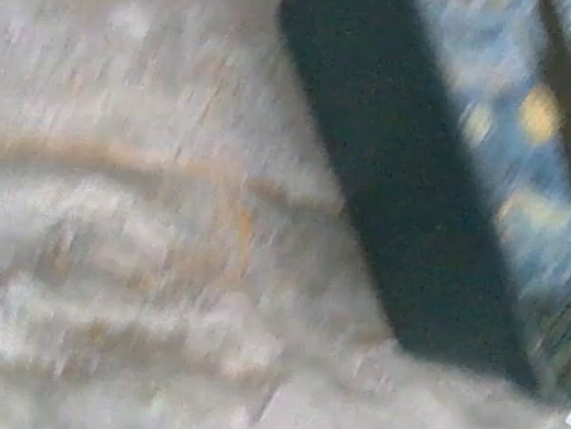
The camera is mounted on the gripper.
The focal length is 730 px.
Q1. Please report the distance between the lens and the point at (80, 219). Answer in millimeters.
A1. 193 millimeters

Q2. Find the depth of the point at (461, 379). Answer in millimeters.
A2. 232 millimeters

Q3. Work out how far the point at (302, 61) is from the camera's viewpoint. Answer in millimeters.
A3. 210 millimeters

